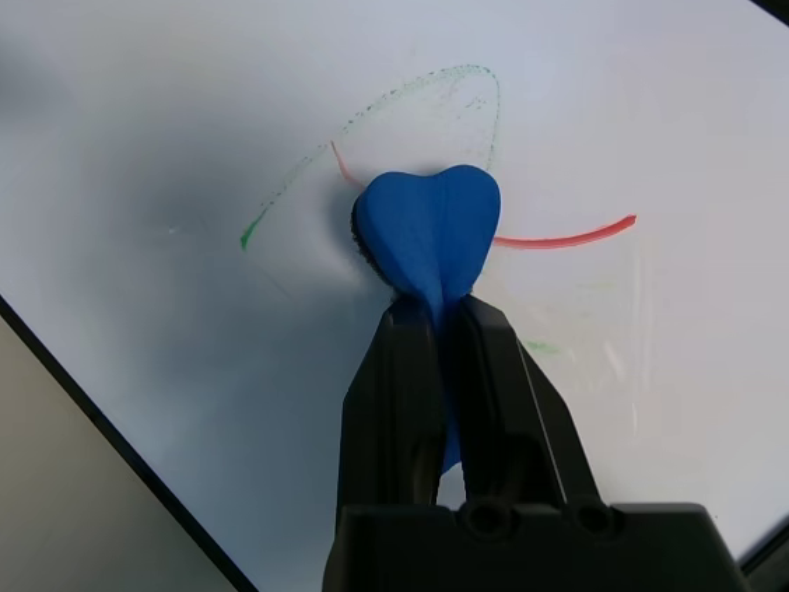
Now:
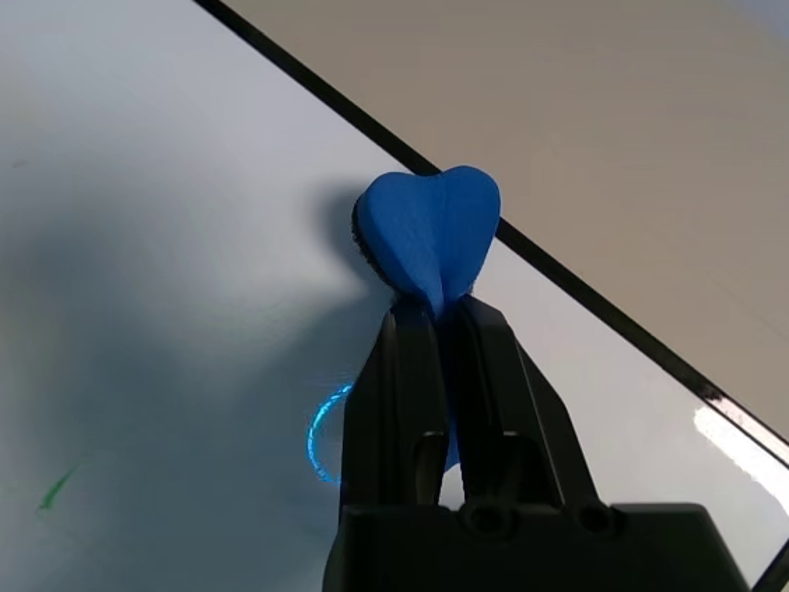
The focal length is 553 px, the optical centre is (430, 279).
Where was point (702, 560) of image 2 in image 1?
on the gripper
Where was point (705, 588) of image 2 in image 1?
on the gripper
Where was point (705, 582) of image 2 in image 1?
on the gripper
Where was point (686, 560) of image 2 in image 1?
on the gripper
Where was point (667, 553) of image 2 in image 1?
on the gripper
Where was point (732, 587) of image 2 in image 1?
on the gripper
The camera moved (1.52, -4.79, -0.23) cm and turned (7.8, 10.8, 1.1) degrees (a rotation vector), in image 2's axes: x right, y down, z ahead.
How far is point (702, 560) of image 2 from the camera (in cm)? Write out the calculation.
Same point in image 1: it moves with the camera, so can't triangulate
Depth by eye ≈ 6.2 cm
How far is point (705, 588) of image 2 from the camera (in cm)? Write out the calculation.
Same point in image 1: it moves with the camera, so can't triangulate
Depth by eye ≈ 6.2 cm
